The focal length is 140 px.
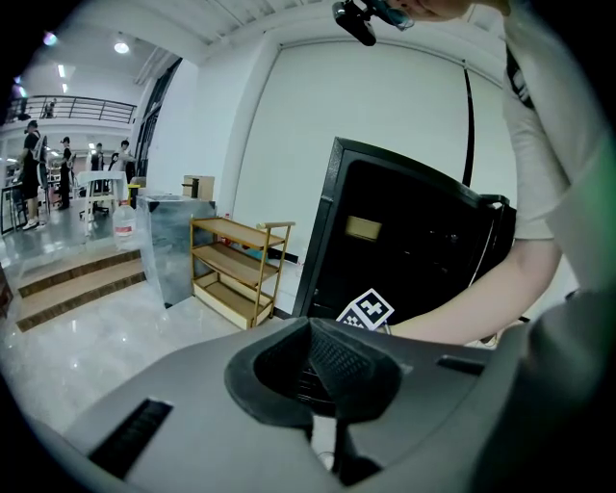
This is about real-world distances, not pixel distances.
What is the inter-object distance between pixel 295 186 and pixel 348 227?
788mm

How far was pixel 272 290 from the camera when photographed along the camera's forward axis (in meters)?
1.098

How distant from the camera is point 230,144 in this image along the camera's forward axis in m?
0.984

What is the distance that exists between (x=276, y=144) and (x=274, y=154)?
83 mm

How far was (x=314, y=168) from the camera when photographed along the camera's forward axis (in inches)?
38.48

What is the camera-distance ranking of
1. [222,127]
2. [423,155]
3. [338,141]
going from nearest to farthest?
[338,141]
[423,155]
[222,127]

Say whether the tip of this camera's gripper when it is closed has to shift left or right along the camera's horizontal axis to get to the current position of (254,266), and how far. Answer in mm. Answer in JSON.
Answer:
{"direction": "left", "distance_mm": 383}

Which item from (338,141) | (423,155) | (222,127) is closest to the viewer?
(338,141)

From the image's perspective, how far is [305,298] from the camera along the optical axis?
306 millimetres

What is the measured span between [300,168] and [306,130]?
313mm

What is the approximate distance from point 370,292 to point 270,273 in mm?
768

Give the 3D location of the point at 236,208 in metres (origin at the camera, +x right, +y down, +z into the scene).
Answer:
(-0.662, -0.346, 1.260)

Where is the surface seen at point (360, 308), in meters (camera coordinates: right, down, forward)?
(0.099, 0.117, 0.249)

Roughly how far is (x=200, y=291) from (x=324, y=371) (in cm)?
128.3

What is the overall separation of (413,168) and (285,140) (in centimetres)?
111.5

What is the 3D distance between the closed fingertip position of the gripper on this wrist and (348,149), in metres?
0.251

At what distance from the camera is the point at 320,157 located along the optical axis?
0.949 m

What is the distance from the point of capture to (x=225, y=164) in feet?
3.362

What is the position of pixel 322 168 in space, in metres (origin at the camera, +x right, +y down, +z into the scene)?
(0.112, -0.550, 0.959)

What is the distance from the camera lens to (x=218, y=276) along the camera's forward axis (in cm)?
127.4

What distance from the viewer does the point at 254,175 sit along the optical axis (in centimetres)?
113.8

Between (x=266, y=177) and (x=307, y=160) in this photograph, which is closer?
(x=307, y=160)

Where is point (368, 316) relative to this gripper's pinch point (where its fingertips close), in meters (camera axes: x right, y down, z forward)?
(0.103, 0.076, 0.128)

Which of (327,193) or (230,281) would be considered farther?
(230,281)

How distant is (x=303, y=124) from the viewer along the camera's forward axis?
0.928m

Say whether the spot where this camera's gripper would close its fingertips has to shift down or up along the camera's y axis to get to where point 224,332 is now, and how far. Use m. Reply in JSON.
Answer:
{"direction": "down", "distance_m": 0.575}

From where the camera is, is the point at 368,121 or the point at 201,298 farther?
the point at 201,298
